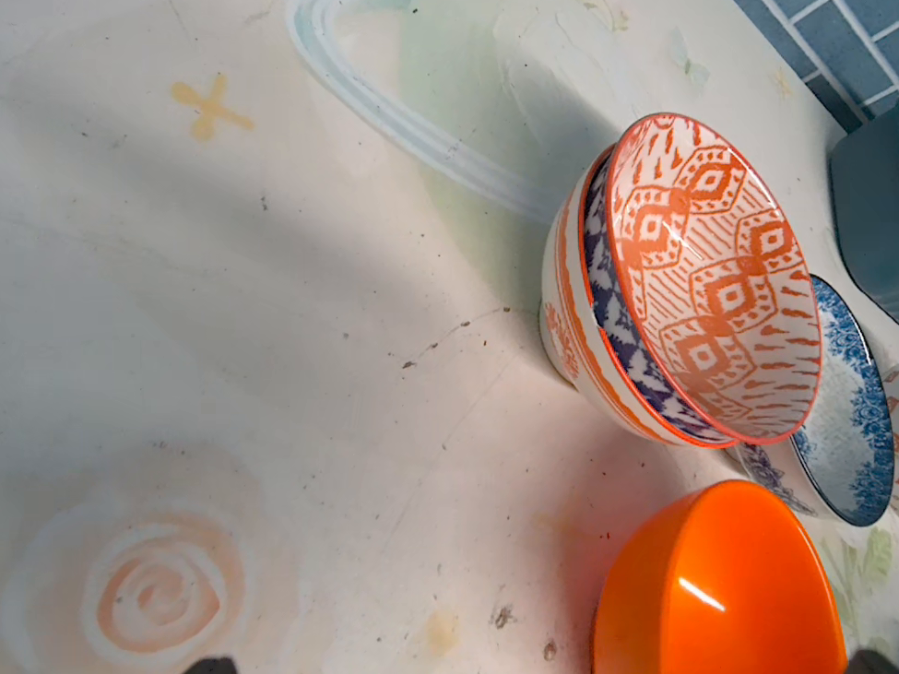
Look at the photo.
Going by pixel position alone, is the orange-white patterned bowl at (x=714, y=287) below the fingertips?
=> no
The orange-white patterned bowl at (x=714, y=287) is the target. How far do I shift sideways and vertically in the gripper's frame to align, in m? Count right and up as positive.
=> 0.079, -0.028
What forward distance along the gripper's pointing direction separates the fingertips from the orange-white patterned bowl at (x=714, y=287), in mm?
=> 188
